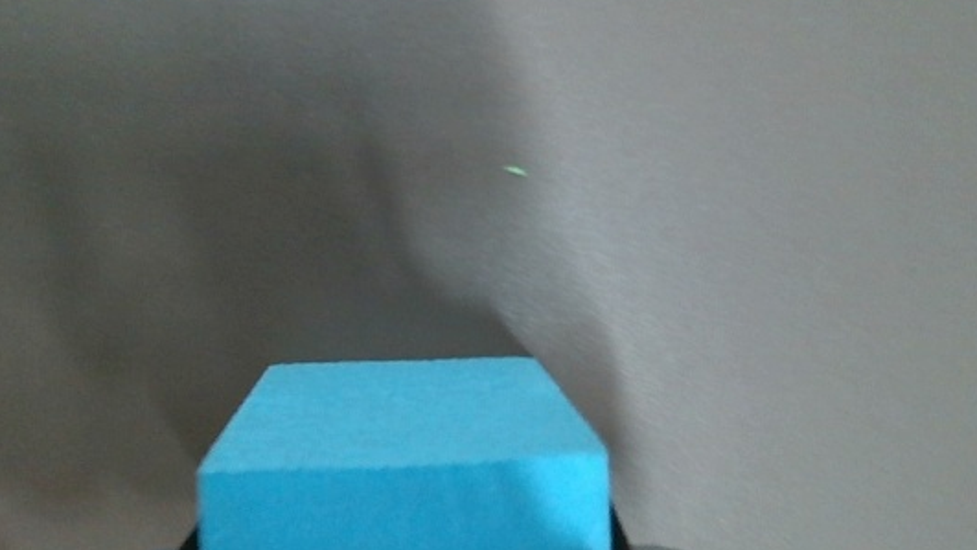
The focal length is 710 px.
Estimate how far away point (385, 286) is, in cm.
15.2
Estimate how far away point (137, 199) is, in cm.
14.6
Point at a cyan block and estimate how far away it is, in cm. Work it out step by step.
Position in the image: (405, 517)
Opposite edges: (199, 518), (608, 518)
Size in pixels = 608 - 199 = 409 px
Actual size: about 5.7 cm
Depth = focal length * actual size / size in pixels = 710 * 5.7 / 409 = 9.9 cm
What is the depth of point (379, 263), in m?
0.152
